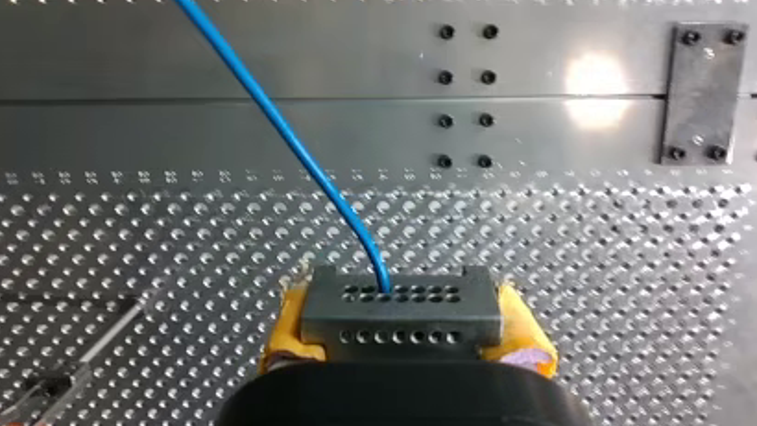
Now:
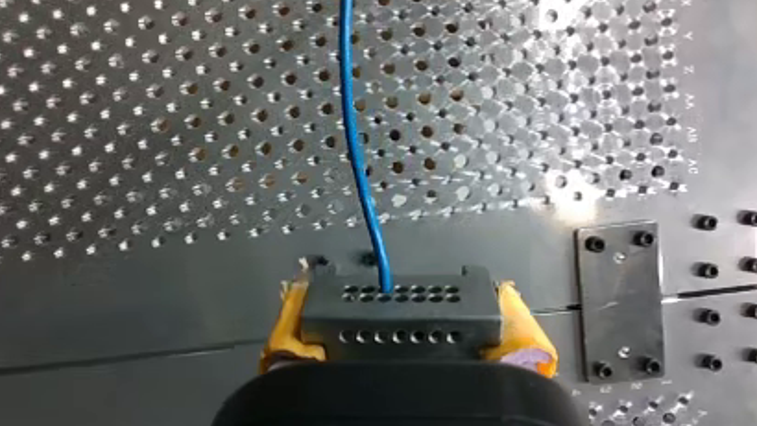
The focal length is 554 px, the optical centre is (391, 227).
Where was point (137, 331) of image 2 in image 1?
[278, 83]
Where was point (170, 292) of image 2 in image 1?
[309, 50]
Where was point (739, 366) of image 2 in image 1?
out of view
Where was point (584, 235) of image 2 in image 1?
[683, 28]
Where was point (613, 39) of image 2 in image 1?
out of view
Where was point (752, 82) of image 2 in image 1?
out of view
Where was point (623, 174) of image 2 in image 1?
out of view
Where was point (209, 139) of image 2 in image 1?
out of view
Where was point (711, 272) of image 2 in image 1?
out of view
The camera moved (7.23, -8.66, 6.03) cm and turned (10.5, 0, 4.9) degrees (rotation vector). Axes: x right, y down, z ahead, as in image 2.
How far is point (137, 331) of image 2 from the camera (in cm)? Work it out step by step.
In image 1: (278, 83)
Lens distortion: small
Without the rotation = (278, 83) rotated by (-10.5, 0, -4.9) degrees = (274, 197)
Shift in x = 274 - 137 = 137 px
Pixels from centre = 274 - 391 = -117 px
Depth = (focal length * move right - pixels from centre * move ahead) / shift = (554 * 7.23 - (-117) * 6.03) / 137 = (4005.42 - (-705.51)) / 137 = 4710.93 / 137 = 34.4 cm
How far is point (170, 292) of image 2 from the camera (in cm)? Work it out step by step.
In image 1: (309, 50)
Lens distortion: small
Without the rotation = (309, 50) rotated by (-10.5, 0, -4.9) degrees = (302, 164)
Shift in x = 302 - 170 = 132 px
Pixels from centre = 302 - 391 = -89 px
Depth = (focal length * move right - pixels from centre * move ahead) / shift = (554 * 7.23 - (-89) * 6.03) / 132 = (4005.42 - (-536.67)) / 132 = 4542.09 / 132 = 34.4 cm
